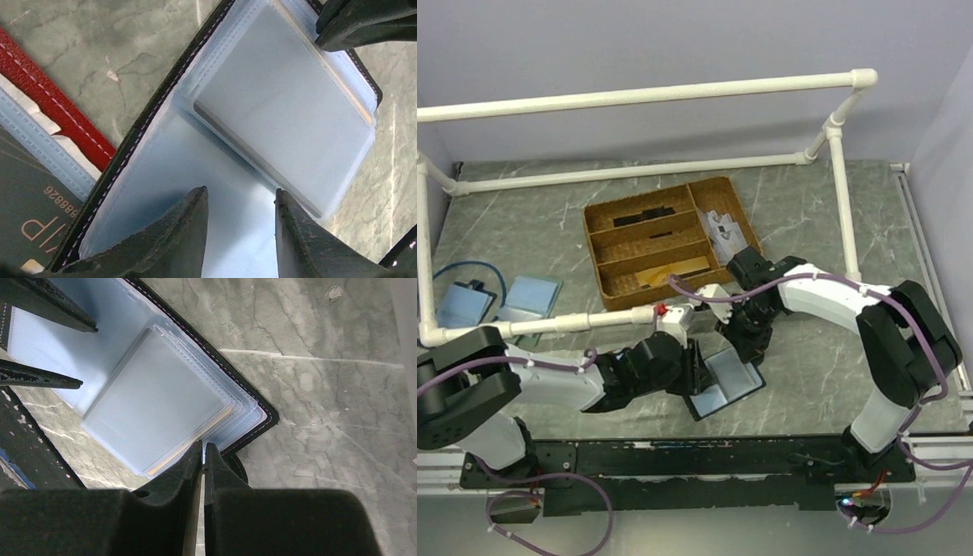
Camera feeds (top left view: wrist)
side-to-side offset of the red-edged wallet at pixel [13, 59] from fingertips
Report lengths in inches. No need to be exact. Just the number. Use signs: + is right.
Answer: -3
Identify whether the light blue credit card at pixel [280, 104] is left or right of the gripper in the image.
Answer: right
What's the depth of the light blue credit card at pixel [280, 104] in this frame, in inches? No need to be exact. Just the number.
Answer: 7
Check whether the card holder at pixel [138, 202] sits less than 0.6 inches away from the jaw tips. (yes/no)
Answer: no
